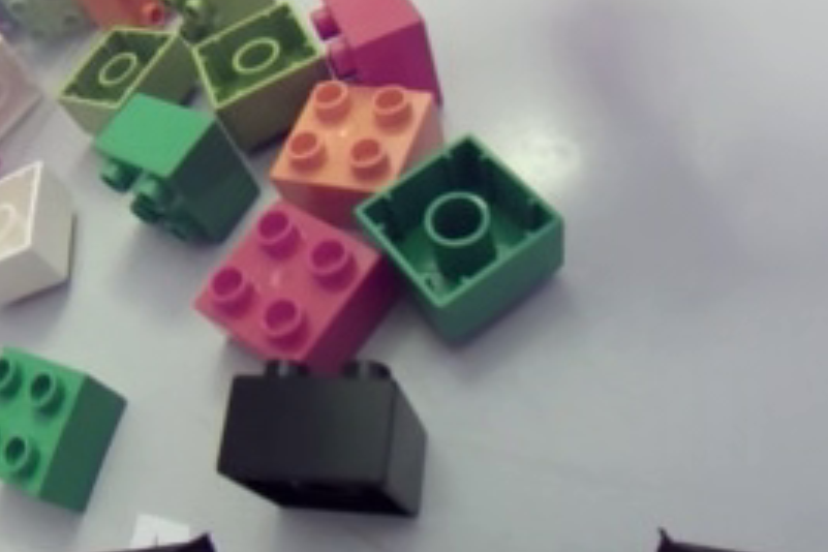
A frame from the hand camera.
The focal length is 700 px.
Input: How wide do my fingers need to spread to hold the magenta brick at pixel (x=299, y=293)?
Output: 0.036 m
